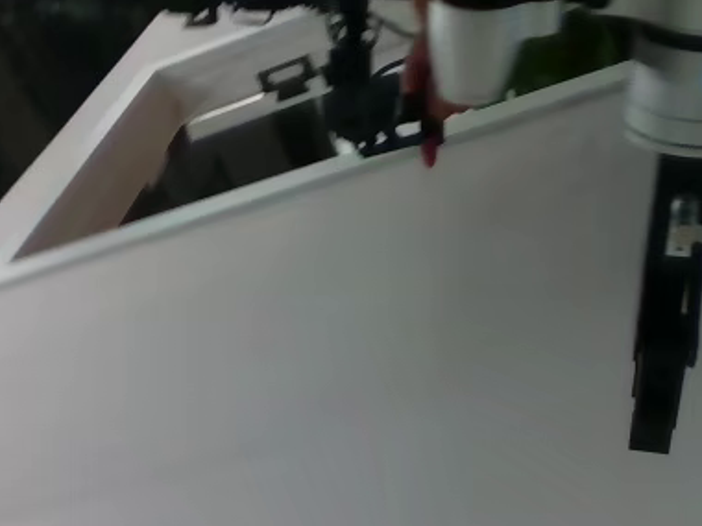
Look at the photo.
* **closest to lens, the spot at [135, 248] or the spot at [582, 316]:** The spot at [582, 316].
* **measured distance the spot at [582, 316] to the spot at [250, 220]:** 38 cm.
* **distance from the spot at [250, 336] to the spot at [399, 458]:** 21 cm.
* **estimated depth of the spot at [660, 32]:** 43 cm.
